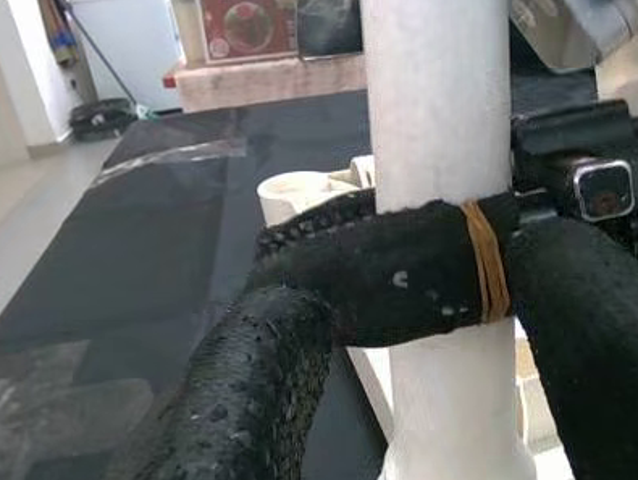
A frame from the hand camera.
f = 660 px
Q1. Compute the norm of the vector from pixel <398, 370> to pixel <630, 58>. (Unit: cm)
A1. About 9 cm

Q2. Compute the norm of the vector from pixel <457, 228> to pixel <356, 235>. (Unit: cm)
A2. About 2 cm

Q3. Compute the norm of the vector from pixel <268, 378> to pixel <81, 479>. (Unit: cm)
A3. About 25 cm

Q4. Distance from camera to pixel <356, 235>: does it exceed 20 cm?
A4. No

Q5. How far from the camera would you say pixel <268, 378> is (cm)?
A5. About 7 cm

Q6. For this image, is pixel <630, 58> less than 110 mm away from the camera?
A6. No

